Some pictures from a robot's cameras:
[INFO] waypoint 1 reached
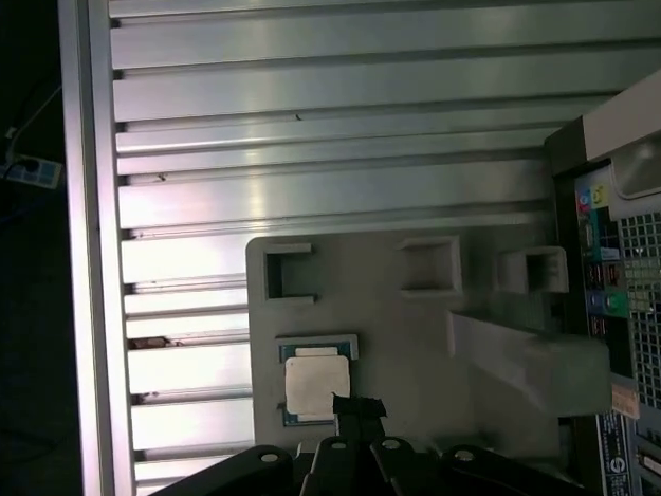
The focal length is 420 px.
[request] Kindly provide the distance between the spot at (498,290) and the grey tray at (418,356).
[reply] Straight line: 2.9 in.
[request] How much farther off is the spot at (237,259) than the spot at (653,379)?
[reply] About 2.7 in further away.
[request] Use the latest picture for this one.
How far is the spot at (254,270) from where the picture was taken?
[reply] I'd estimate 11.7 in.
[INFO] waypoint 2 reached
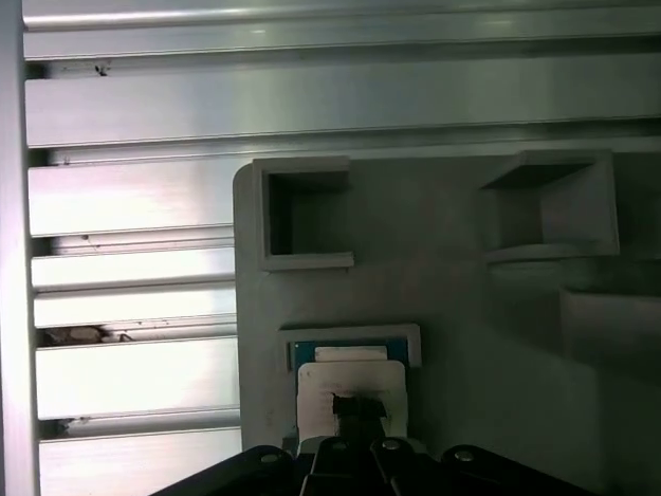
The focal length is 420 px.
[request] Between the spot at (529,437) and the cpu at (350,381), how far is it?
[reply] 3.4 in or so.
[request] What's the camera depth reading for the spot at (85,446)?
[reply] The camera is 7.1 in from the spot at (85,446).
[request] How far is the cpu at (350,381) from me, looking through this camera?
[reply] Close to 6.4 in.
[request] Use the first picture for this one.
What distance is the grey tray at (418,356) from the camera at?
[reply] Close to 11.7 in.
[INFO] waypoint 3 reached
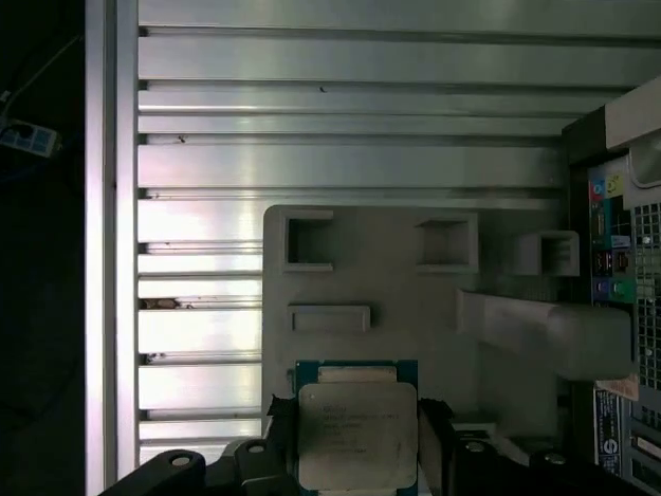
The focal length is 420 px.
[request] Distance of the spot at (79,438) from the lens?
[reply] I'd estimate 42.5 in.
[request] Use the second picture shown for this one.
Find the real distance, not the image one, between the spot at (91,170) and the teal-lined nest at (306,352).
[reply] Looks like 4.9 in.
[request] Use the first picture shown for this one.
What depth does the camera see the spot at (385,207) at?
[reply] That's 12.1 in.
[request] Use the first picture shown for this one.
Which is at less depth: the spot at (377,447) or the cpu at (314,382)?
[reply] Should be the spot at (377,447).
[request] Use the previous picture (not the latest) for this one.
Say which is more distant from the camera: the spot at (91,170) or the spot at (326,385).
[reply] The spot at (91,170) is farther.
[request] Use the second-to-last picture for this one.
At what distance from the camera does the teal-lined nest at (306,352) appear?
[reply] Looks like 6.5 in.
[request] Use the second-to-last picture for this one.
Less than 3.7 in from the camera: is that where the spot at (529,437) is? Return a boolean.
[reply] False
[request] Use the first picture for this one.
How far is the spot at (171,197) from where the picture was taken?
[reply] Roughly 12.1 in.
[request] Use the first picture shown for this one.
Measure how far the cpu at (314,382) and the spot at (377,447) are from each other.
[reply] roughly 6.6 in
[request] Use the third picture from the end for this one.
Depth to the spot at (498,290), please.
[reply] About 11.8 in from the camera.
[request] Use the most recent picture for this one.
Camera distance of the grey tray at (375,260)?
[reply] Looks like 11.9 in.
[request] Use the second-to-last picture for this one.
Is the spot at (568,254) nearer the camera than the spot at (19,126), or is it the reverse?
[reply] the spot at (568,254)
